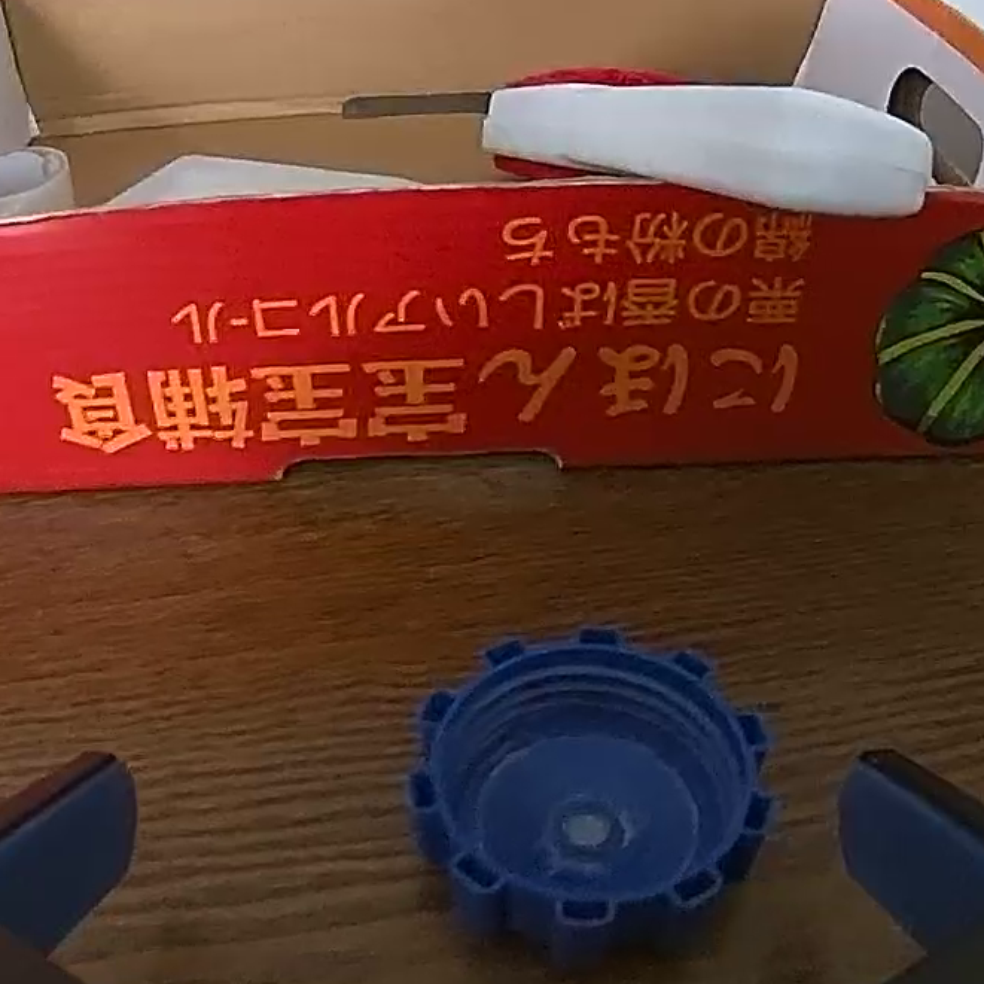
[INFO] the blue cap est. width: 5.0 centimetres
